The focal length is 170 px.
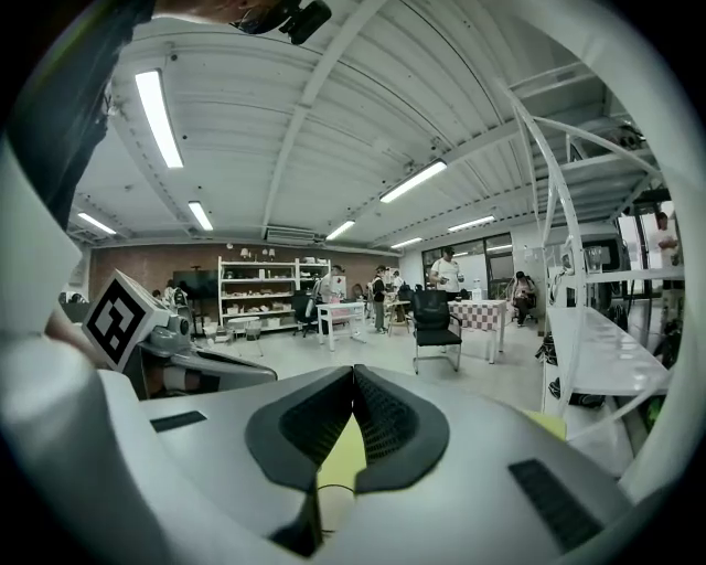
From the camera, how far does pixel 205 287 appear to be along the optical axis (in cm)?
326.6

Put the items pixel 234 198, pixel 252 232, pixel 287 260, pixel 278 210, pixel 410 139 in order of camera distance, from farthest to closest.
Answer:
1. pixel 287 260
2. pixel 252 232
3. pixel 278 210
4. pixel 234 198
5. pixel 410 139

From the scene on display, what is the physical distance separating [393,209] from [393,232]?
4.953ft

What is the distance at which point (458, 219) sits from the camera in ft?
11.927

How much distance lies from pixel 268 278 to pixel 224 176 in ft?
8.374

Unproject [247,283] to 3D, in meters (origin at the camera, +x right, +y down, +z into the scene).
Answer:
(-2.760, -0.045, 3.899)

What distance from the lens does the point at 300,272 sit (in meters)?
4.550

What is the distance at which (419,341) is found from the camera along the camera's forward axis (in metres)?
1.616

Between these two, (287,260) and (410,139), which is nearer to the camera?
(410,139)

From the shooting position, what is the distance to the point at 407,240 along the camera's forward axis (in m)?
4.893

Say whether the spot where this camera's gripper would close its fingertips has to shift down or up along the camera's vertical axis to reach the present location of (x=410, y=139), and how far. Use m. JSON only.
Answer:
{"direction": "up", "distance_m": 1.877}

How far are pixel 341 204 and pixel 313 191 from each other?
0.732 metres

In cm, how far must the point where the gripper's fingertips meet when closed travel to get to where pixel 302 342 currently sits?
346.9

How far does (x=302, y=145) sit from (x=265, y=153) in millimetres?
518

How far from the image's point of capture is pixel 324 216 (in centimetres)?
380.7

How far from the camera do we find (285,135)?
1.473m

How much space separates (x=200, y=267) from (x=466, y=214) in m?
6.544

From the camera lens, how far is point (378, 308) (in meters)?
3.641

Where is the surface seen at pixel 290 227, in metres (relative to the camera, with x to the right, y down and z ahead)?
(-1.686, -1.508, 4.142)

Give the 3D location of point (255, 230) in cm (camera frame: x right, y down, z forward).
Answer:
(-254.1, -140.6, 381.6)

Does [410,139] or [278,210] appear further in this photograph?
[278,210]

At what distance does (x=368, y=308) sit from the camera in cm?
512.1

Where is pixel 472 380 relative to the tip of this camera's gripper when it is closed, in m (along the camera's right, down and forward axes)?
(1.236, 0.939, 1.277)

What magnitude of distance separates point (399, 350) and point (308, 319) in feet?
7.767

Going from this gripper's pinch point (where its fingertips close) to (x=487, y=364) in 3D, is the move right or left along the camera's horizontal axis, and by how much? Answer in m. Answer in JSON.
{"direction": "right", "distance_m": 1.619}

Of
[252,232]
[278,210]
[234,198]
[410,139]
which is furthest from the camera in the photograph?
[252,232]

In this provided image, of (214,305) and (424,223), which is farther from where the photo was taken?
(424,223)
